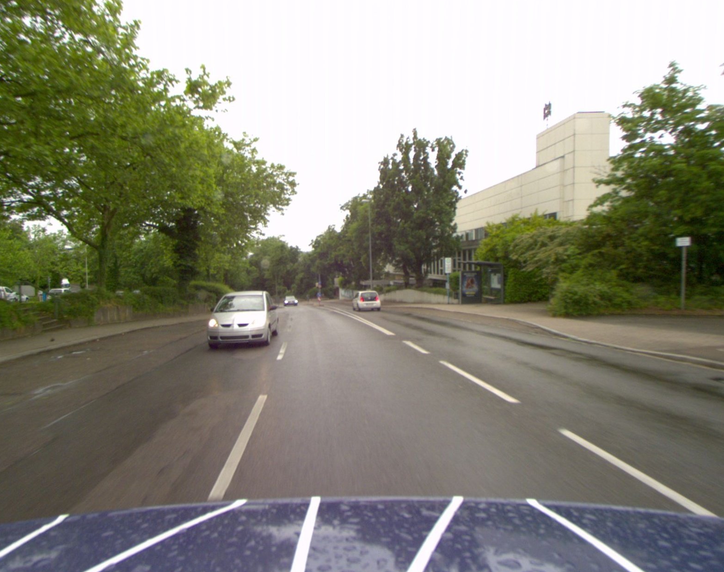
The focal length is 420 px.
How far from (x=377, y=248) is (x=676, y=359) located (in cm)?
3824

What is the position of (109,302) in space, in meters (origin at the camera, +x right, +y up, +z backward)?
(-11.73, -0.75, -18.19)

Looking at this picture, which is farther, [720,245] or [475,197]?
[475,197]

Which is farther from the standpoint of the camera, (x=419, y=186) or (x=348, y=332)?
(x=419, y=186)

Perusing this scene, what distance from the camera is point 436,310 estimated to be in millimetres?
27849

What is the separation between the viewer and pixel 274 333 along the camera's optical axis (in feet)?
42.9

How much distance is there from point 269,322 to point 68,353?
5.71m

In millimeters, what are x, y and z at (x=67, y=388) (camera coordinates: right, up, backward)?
(-5413, -1863, -7124)

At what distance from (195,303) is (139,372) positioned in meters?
18.6

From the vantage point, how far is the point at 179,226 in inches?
1015

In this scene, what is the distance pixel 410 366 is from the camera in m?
8.53

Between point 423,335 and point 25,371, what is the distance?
1098cm

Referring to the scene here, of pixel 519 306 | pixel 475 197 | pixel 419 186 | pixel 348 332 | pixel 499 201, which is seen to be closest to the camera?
pixel 348 332

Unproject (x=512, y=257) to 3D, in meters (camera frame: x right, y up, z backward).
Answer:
(7.44, 1.43, -22.42)

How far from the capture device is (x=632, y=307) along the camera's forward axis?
1725cm

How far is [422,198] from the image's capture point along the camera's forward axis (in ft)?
122

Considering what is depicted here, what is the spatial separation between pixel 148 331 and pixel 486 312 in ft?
54.4

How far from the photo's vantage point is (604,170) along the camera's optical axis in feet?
115

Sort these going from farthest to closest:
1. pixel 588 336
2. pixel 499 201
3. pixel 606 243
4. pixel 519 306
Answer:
pixel 499 201 → pixel 519 306 → pixel 606 243 → pixel 588 336

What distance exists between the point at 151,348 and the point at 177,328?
7.11m

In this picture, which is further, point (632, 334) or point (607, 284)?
point (607, 284)

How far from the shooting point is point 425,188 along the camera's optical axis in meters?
38.2

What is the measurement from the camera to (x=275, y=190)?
28.1m
